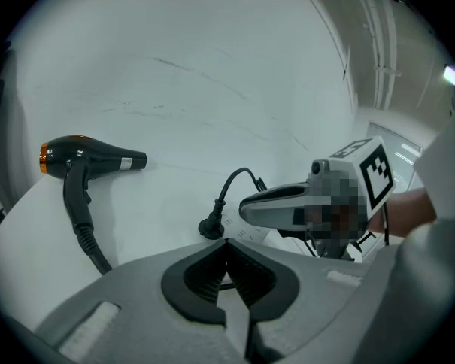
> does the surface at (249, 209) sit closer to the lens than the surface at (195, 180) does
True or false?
True.
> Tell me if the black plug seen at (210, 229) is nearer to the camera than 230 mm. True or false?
True.
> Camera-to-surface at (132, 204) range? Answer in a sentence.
I'd say 162 mm.
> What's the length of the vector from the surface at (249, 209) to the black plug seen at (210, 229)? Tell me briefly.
Straight line: 53 mm.
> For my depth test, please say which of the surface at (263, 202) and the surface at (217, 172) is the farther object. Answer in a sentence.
I think the surface at (217, 172).
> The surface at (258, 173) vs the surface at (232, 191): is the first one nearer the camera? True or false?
False.
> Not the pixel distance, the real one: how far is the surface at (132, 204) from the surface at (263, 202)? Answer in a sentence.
It's about 211 mm.
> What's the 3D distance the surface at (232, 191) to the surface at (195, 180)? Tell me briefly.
Straight line: 116 mm.
